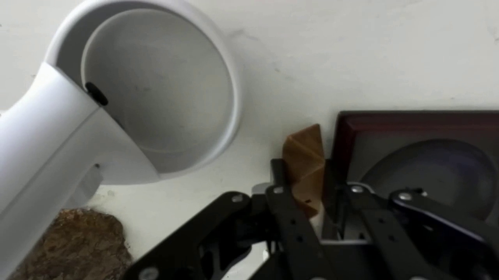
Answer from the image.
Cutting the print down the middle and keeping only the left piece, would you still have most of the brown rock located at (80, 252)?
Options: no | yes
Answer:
yes
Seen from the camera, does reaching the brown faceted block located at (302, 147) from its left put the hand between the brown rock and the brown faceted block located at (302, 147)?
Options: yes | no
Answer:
yes
